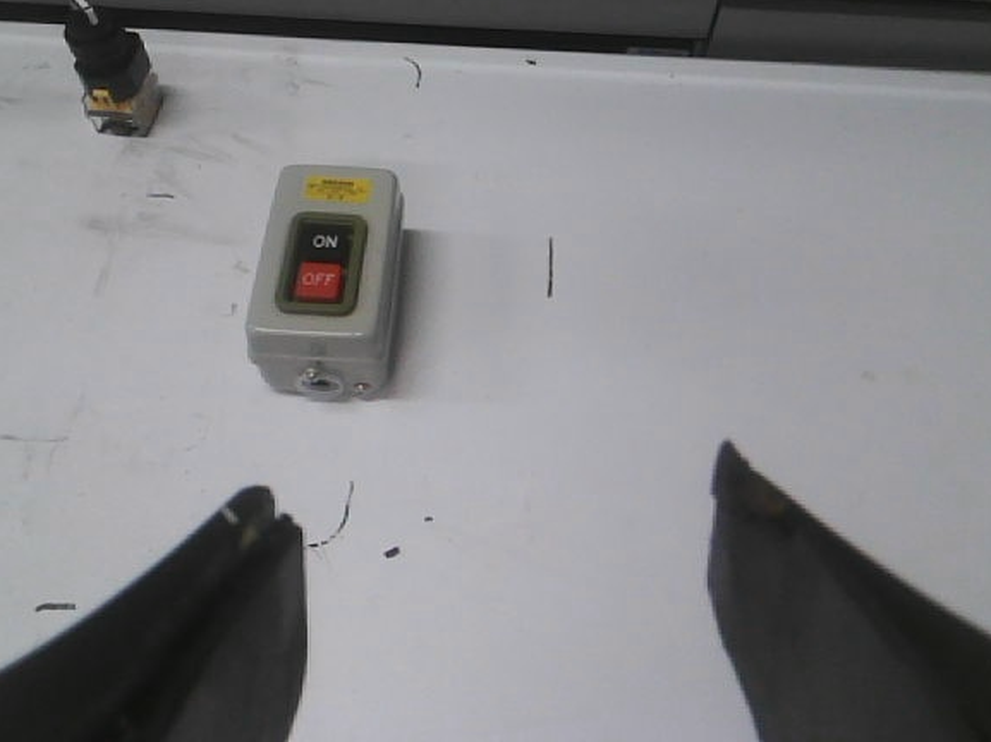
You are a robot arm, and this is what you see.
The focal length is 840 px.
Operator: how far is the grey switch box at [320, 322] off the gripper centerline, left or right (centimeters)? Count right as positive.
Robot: -7.2
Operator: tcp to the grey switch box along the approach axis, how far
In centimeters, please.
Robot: 22.3
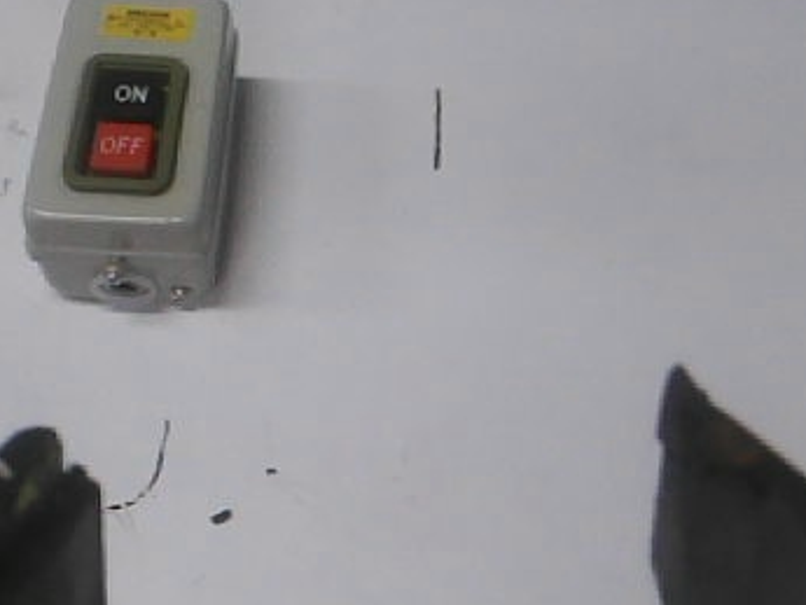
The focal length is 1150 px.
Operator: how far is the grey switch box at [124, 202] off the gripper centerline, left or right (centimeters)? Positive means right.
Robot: -7.2
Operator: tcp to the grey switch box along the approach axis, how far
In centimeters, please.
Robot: 22.3
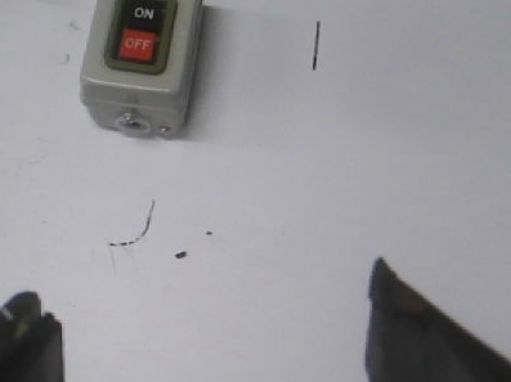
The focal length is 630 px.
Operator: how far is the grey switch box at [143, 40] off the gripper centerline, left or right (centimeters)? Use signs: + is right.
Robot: -3.4
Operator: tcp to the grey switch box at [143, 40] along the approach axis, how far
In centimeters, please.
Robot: 24.4
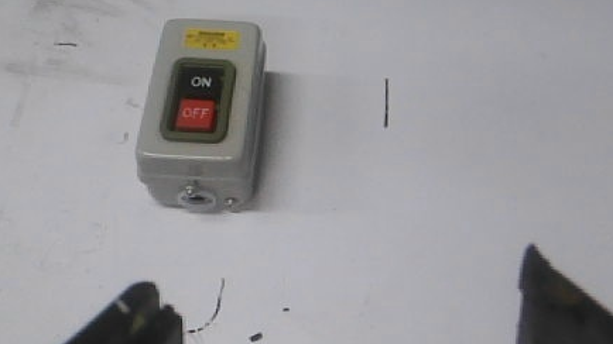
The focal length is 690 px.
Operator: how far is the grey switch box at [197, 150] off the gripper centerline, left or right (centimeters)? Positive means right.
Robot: -7.2
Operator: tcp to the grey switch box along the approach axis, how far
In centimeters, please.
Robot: 22.2
